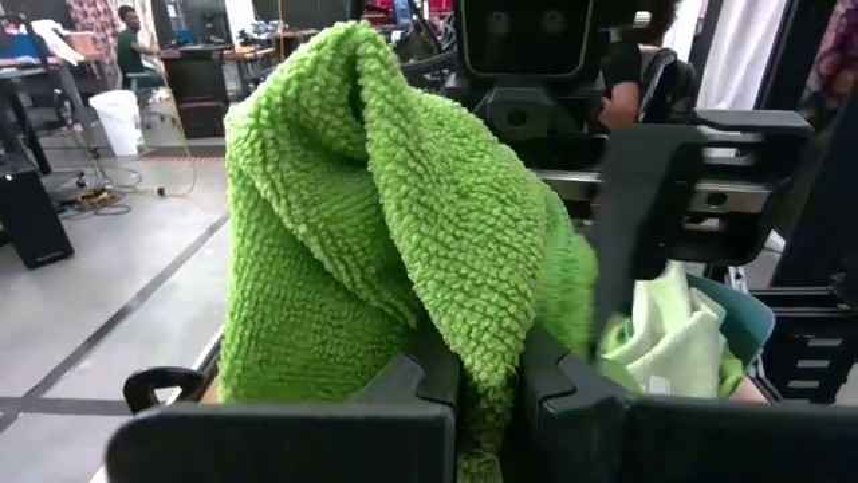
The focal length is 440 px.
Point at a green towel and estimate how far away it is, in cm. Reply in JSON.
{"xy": [397, 223], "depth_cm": 8.5}
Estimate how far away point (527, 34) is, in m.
0.159
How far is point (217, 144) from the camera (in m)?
5.003
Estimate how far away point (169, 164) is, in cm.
441.5
